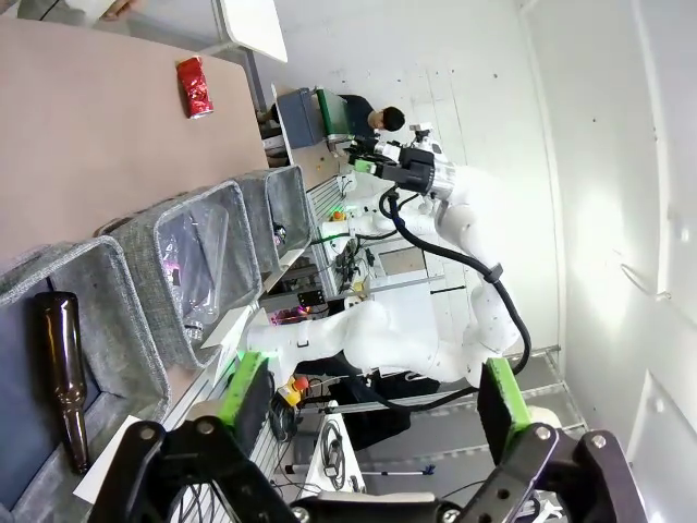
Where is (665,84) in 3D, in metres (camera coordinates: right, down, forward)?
(1.570, -0.904, 1.335)

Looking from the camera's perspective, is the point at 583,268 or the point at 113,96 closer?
the point at 113,96

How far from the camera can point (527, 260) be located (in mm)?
3679

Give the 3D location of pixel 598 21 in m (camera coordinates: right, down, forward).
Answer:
(1.561, -1.535, 1.758)

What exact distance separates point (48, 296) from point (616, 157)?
2.797 metres

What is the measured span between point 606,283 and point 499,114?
1799 mm

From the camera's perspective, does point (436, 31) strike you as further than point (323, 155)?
Yes

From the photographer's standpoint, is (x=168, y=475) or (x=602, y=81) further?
(x=602, y=81)

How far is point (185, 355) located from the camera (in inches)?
19.20

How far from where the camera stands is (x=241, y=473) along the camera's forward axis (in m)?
0.086

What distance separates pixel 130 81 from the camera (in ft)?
1.756

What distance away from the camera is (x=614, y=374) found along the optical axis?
247.4 cm

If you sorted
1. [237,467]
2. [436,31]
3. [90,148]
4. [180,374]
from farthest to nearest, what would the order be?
[436,31] > [180,374] > [90,148] > [237,467]

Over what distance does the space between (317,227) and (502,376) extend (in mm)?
2020

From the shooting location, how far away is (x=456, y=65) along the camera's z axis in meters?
3.237

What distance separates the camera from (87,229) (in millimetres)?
437

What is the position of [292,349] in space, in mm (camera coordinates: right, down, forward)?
(-154, 225, 1062)

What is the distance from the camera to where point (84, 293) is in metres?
0.380

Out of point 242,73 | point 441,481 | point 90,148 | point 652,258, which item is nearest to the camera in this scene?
point 90,148

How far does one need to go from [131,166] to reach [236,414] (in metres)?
0.562

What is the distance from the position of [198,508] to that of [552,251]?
12.479 feet

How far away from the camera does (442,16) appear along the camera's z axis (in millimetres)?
3104

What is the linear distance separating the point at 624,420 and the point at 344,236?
97.44 inches
